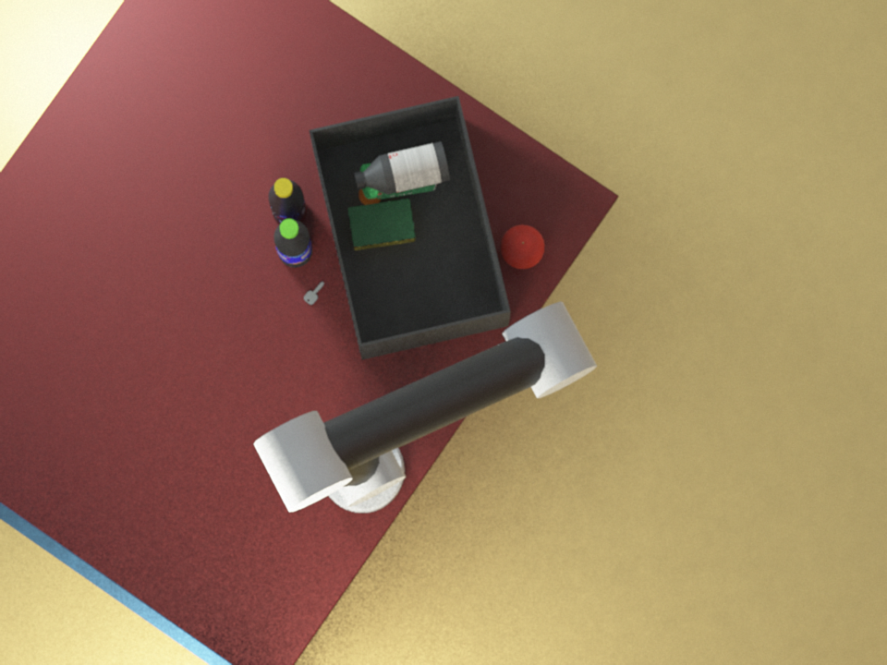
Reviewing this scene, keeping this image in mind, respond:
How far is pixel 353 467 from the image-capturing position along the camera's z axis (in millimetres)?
5112

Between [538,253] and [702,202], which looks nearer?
[538,253]

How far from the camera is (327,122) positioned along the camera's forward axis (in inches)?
226.40

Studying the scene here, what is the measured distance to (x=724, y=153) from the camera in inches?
250.62

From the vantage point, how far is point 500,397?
17.171ft

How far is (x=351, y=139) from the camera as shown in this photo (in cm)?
571.7

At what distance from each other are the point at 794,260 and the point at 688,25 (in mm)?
504

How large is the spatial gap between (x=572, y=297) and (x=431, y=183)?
802mm

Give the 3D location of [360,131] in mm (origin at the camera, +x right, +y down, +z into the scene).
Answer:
(-142, -345, 5665)

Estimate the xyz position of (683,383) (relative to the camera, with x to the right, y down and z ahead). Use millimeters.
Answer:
(458, 98, 6304)

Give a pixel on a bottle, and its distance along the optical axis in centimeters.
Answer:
(287, 201), 555.1 centimeters

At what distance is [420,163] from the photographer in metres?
5.570

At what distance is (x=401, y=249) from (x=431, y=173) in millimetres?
197

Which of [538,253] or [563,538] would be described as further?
[563,538]

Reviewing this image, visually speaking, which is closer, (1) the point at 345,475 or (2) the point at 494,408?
(1) the point at 345,475

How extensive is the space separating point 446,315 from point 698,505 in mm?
828

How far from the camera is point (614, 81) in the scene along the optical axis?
638.6cm

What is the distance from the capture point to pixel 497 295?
5.705 meters
